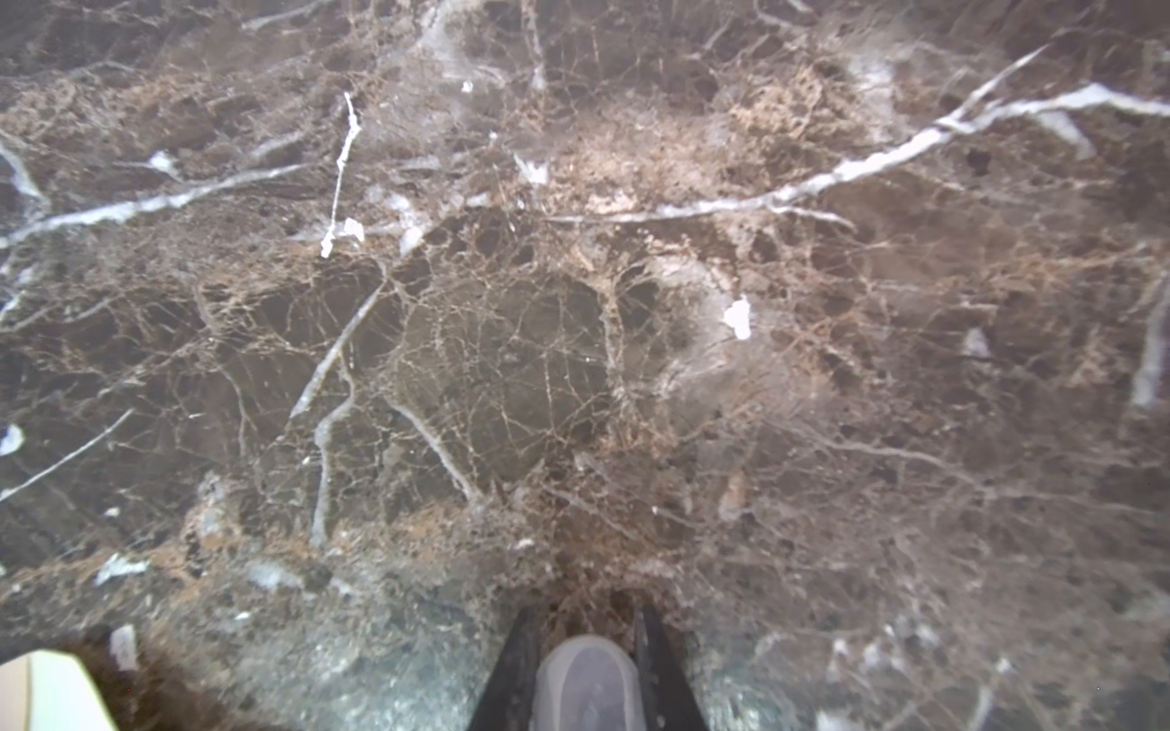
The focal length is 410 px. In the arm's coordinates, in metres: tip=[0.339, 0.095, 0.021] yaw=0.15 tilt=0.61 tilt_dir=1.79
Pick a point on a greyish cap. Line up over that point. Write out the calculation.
Greyish cap: pixel (585, 684)
Going straight down, the gripper lands at: (580, 577)
Offset right in the image ≈ 0.002 m
Offset up in the image ≈ -0.023 m
Image right, in the arm's axes = (cos(yaw), sin(yaw)) = (cos(0.15), sin(0.15)) = (0.989, 0.149)
Image up, in the arm's axes = (-sin(yaw), cos(yaw)) = (-0.149, 0.989)
Move = offset right * image right + offset up * image up = 0.002 * (0.989, 0.149) + (-0.023) * (-0.149, 0.989) = (0.005, -0.022) m
New position = tip + move = (0.339, 0.095) + (0.005, -0.022) = (0.344, 0.073) m
Distance to move = sqrt(0.005^2 + (-0.022)^2) = 0.023 m
Already lined up (within 0.02 m)? 0.023 >= 0.02, so no
